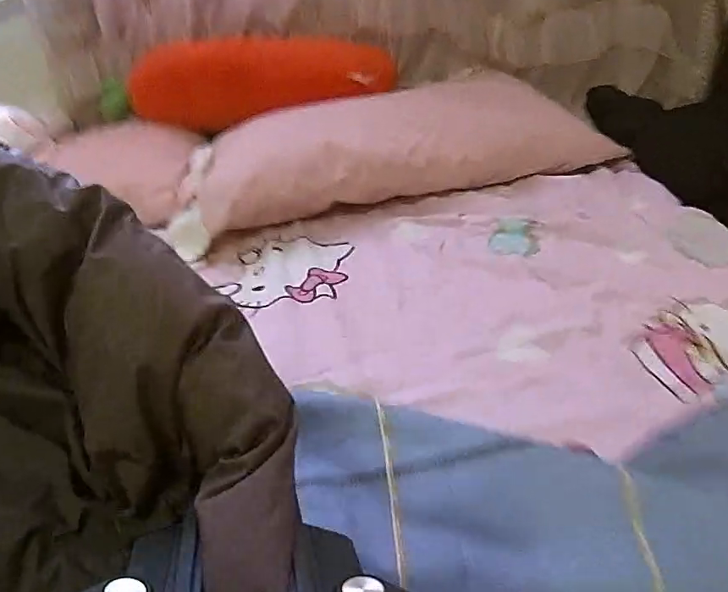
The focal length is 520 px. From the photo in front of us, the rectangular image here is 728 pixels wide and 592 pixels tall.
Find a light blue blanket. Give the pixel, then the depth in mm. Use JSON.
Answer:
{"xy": [549, 537], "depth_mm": 304}

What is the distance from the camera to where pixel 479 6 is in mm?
953

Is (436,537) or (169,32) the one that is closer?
(436,537)

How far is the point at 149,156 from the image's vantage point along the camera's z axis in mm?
777

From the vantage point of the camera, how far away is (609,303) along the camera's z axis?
525 mm

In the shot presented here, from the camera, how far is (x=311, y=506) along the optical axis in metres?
0.34

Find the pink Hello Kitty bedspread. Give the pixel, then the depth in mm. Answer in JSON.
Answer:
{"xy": [507, 308], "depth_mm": 524}

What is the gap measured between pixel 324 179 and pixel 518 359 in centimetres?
35.2

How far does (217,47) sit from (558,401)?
32.63 inches

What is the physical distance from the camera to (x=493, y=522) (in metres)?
0.32

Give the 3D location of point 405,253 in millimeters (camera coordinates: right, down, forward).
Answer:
(49, -50, 619)

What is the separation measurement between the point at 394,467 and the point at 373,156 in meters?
0.46

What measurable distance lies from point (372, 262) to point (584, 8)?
85.2 centimetres

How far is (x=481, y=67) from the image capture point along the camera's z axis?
1022 mm

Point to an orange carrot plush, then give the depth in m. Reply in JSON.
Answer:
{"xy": [261, 71], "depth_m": 0.858}

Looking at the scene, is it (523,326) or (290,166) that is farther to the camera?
(290,166)

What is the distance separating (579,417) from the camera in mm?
394

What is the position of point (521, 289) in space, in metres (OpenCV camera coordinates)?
(0.173, -0.011, 0.552)

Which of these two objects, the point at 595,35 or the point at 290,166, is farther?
the point at 595,35

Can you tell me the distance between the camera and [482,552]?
301 millimetres
